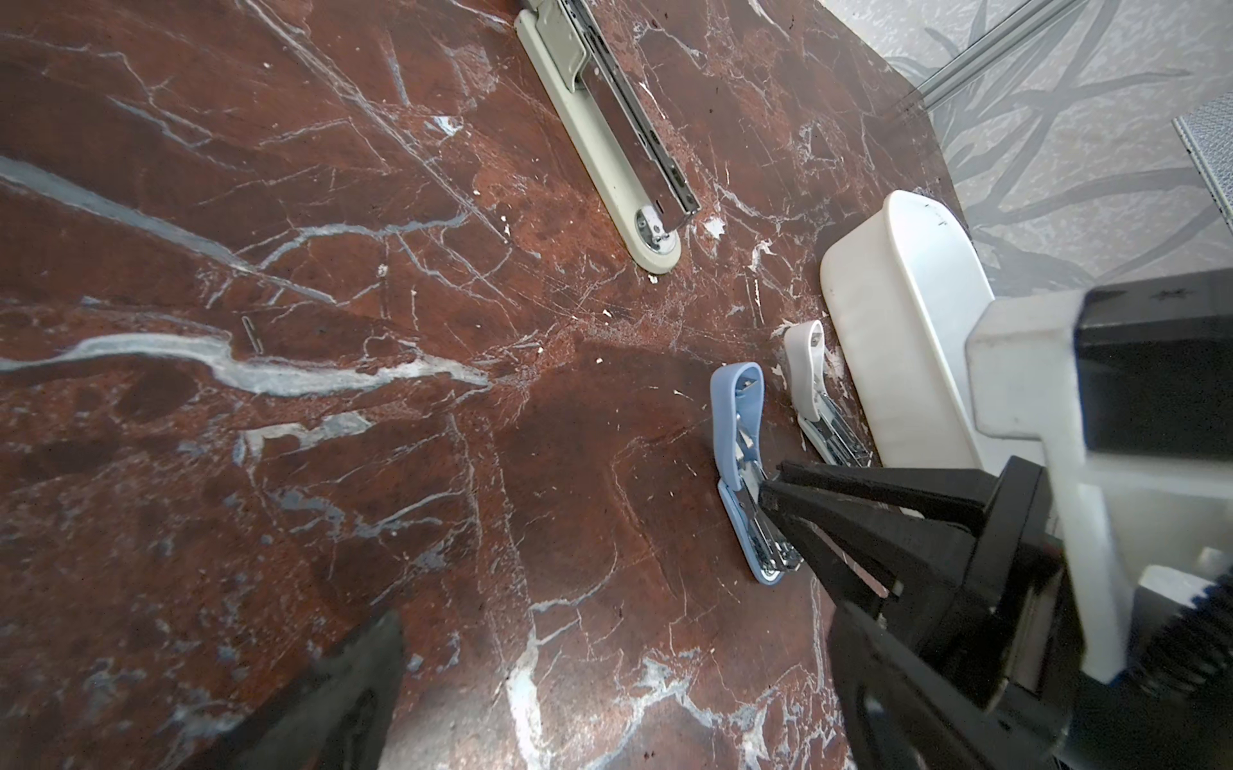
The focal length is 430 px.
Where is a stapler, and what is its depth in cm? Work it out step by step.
Location: (631, 167)
Edge pixels: (574, 146), (643, 110)
Size in pixels = sqrt((643 - 574)^2 + (146 - 110)^2) = 78 px
Physical size ≈ 4.1 cm
Distance from the camera = focal length * physical size / size in pixels = 430 * 4.1 / 78 = 22.6 cm
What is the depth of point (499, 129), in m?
0.22
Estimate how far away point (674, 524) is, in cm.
21.1
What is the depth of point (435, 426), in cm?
16.4
